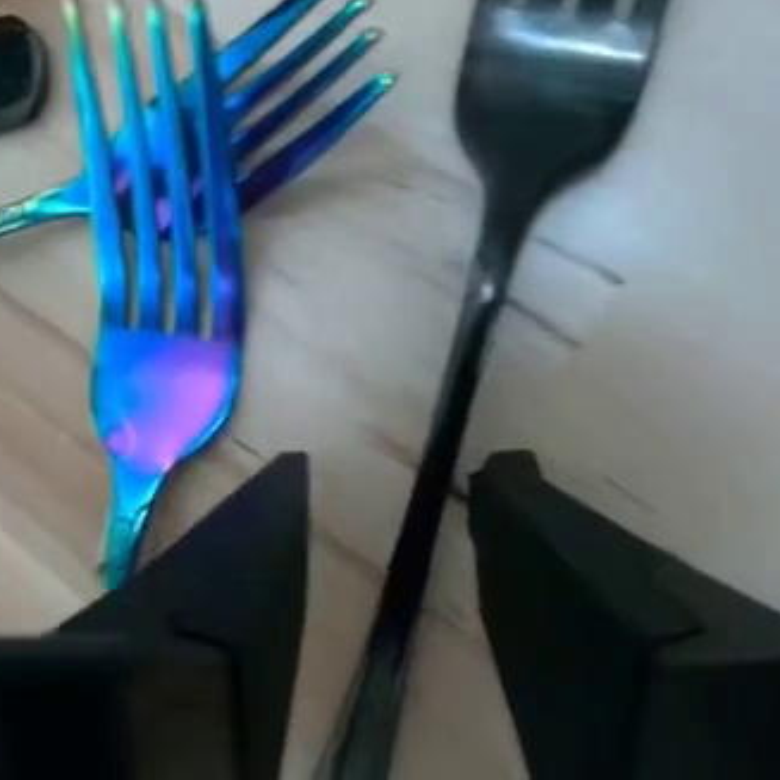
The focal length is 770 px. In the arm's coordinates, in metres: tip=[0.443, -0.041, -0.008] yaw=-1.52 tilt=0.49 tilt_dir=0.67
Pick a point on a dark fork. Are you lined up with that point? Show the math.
Dark fork: at (499, 234)
Where the gripper would land: (388, 485)
Offset right in the image: about 0.017 m
Offset up in the image: about 0.032 m
Image right, in the arm's axes = (cos(yaw), sin(yaw)) = (cos(-1.52), sin(-1.52)) = (0.051, -0.999)
Image up, in the arm's axes = (-sin(yaw), cos(yaw)) = (0.999, 0.051)
Move = offset right * image right + offset up * image up = 0.017 * (0.051, -0.999) + 0.032 * (0.999, 0.051) = (0.033, -0.015) m
Target = tip + move = (0.443, -0.041) + (0.033, -0.015) = (0.476, -0.056) m
Distance to move = sqrt(0.033^2 + (-0.015)^2) = 0.036 m
Lined up (within 0.02 m)? 0.036 >= 0.02, so no
